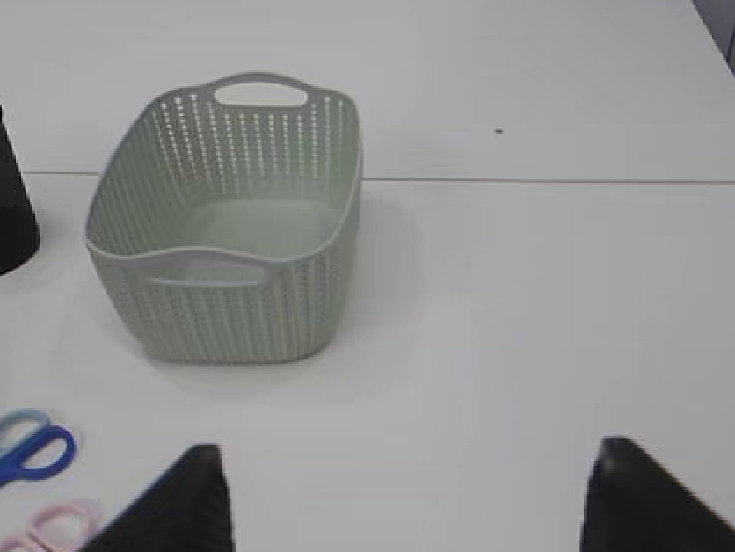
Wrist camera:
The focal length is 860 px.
Which lies at the greater depth: point (57, 257) or point (375, 385)?
It would be point (57, 257).
What distance is the basket near (229, 232) from the camera at, in meters?
0.645 m or so.
distance camera point (688, 449)
(in meters)
Around 0.479 m.
Is point (222, 530) nearer the camera than point (524, 355), or is it the reverse?
Closer: point (222, 530)
So is point (299, 194) further from the camera than 0.27 m, would you say? True or false?
True.
How far apart are the basket near (229, 232) and point (57, 257) in real space, point to point, in meters?
Estimated: 0.122 m.
Compute the norm of the vector from point (375, 385) to point (368, 510). (in meters)
Straight line: 0.090 m.
Looking at this photo, what's the depth of point (368, 510), in meters?
About 0.457 m.
